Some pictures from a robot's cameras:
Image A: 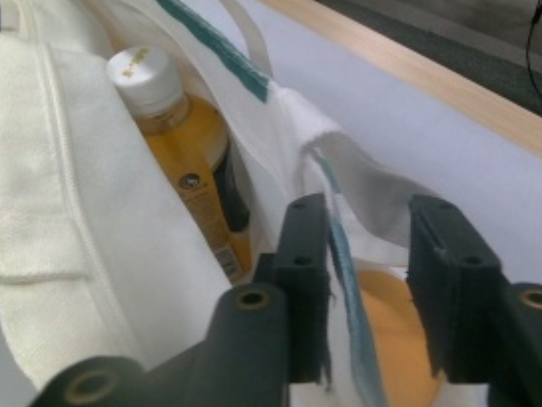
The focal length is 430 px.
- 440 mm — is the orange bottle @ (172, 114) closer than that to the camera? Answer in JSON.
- {"answer": true}
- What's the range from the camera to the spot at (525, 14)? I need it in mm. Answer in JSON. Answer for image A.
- {"answer_mm": 1576}
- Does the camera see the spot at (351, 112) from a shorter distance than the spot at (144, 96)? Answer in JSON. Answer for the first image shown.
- {"answer": false}
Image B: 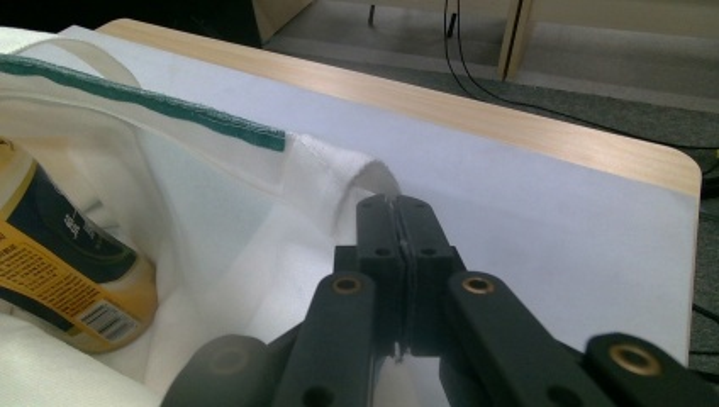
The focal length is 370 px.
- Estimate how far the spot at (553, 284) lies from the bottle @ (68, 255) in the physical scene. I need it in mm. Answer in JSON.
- {"answer_mm": 261}
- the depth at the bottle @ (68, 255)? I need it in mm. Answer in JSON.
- {"answer_mm": 177}
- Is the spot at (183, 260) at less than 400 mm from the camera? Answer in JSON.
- {"answer": true}
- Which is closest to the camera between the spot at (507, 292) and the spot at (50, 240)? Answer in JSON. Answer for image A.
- {"answer": "spot at (507, 292)"}
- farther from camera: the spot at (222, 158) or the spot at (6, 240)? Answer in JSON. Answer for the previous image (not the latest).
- {"answer": "spot at (222, 158)"}
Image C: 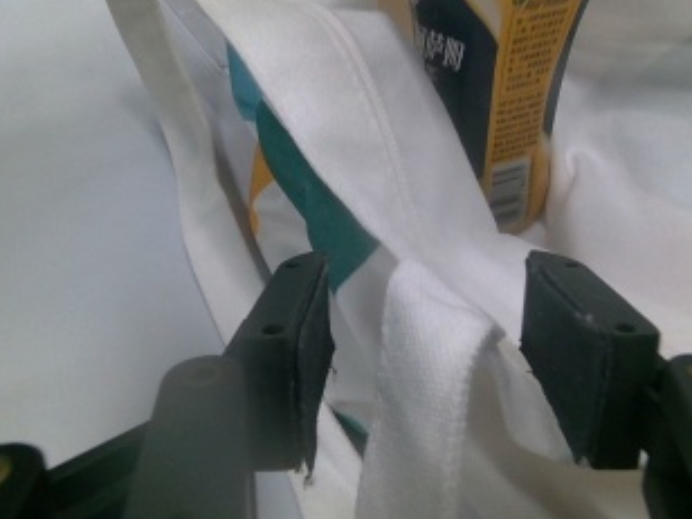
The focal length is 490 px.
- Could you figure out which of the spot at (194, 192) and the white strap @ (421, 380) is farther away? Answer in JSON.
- {"answer": "spot at (194, 192)"}
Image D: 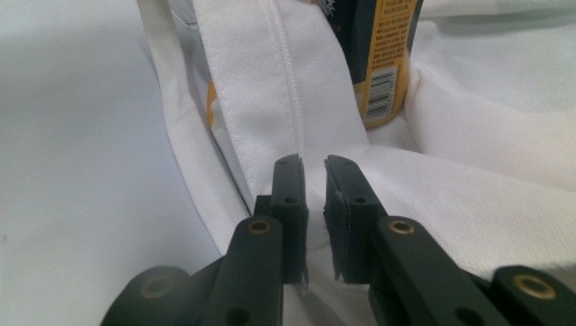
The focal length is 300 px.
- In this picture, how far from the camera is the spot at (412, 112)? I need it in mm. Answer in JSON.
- {"answer_mm": 170}
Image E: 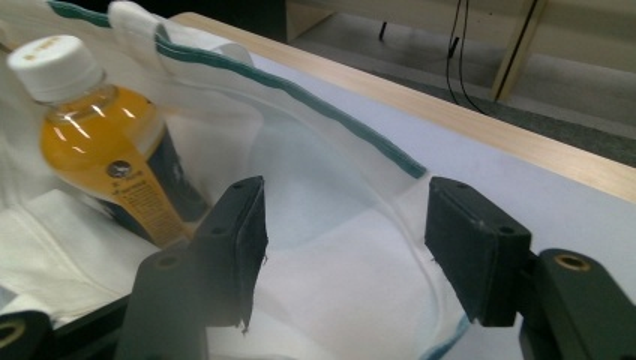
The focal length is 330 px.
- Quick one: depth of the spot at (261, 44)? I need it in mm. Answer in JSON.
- {"answer_mm": 516}
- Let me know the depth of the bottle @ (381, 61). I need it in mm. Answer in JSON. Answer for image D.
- {"answer_mm": 149}
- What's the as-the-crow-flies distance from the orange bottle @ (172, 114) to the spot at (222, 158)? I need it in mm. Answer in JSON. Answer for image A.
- {"answer_mm": 35}
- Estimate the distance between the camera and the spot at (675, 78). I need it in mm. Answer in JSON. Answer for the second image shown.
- {"answer_mm": 1322}
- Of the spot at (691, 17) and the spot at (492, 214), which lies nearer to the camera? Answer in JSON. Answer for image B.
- {"answer": "spot at (492, 214)"}
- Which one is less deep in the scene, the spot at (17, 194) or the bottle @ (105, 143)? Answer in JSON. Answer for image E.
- {"answer": "bottle @ (105, 143)"}
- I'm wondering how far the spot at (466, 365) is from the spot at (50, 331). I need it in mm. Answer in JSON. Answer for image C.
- {"answer_mm": 183}
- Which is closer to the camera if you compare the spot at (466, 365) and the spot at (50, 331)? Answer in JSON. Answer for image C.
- {"answer": "spot at (466, 365)"}
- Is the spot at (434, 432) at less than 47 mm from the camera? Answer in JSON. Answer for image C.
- {"answer": false}
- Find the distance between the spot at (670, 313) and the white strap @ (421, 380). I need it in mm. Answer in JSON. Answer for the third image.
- {"answer_mm": 104}
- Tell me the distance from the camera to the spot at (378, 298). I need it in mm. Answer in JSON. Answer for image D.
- {"answer_mm": 72}
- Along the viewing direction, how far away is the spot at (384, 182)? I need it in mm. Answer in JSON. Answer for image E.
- {"answer_mm": 192}
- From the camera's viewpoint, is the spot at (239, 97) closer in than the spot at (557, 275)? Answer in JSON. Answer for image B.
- {"answer": false}
